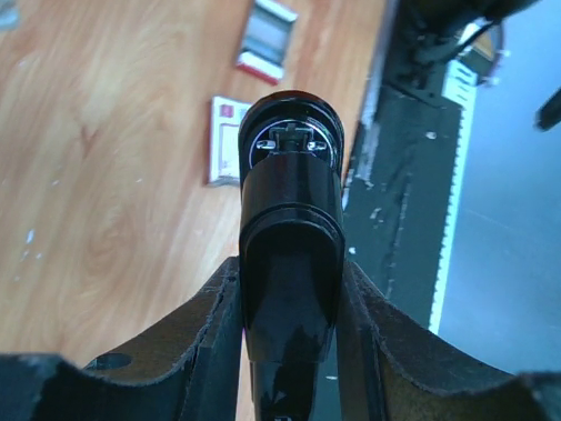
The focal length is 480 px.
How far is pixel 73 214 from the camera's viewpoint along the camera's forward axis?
0.322 m

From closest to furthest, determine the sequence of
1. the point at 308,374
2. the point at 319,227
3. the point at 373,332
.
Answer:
the point at 373,332, the point at 319,227, the point at 308,374

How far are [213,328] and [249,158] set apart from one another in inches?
3.24

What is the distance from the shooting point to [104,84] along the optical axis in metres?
0.345

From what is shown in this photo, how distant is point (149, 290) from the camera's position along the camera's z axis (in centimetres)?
33.5

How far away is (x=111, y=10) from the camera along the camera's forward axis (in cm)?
35.6

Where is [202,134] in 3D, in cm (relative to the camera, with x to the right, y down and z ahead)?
(-5.9, -5.8, 37.2)

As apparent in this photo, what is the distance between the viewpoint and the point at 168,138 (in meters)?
0.359

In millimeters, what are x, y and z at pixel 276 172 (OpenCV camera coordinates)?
(-1, -10, 132)

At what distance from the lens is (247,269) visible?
0.127m

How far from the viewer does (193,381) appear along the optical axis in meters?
0.074

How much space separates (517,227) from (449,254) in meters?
0.109

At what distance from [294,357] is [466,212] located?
38.8 centimetres

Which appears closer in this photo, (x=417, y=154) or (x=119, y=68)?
(x=119, y=68)

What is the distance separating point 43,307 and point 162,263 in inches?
3.11

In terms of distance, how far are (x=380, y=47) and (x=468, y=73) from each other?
0.117m

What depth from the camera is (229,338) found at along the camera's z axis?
0.108 meters

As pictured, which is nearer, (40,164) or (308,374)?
(308,374)

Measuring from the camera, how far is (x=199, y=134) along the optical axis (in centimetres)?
37.0

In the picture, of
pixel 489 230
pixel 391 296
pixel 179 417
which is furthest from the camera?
pixel 489 230

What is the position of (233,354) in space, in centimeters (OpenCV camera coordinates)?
(-1.1, 3.6, 11.9)
